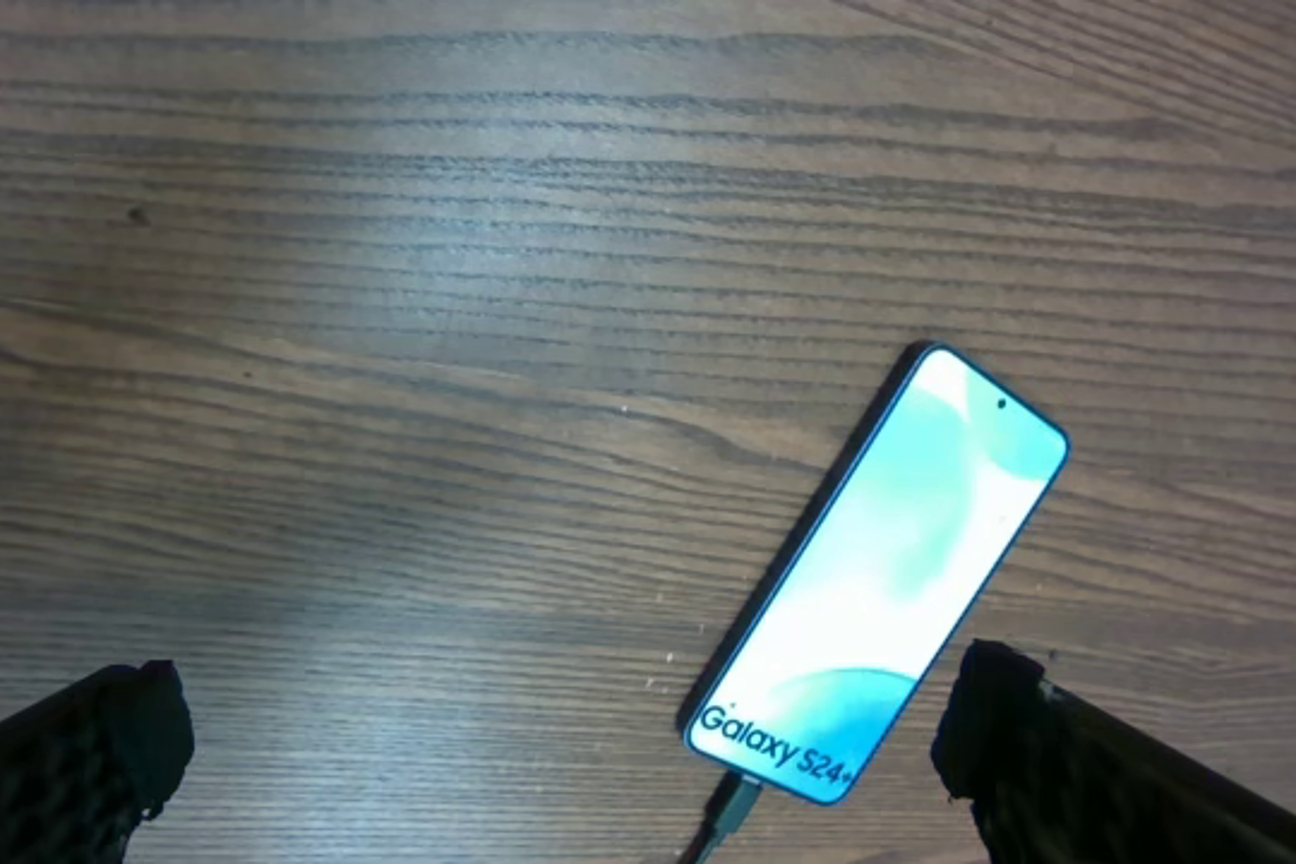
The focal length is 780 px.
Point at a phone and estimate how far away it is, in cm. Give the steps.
Location: (954, 457)
Edges: (745, 773), (999, 386)
Size in pixels = √((999 − 745)² + (773 − 386)²) = 463 px
Physical size ≈ 15.5 cm
Depth = focal length × physical size ÷ size in pixels = 780 × 15.5 ÷ 463 = 26.1 cm
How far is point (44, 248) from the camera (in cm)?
18.7
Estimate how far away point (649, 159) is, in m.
0.217
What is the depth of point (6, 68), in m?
0.177
